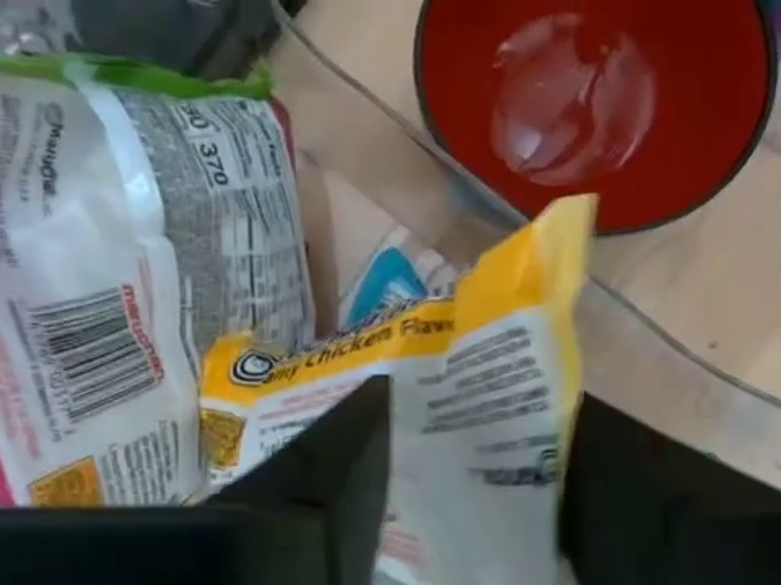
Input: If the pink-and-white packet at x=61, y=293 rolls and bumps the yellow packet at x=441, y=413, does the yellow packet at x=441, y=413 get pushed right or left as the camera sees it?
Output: Right.
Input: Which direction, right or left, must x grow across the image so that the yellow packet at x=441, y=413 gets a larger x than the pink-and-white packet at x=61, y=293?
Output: Right.
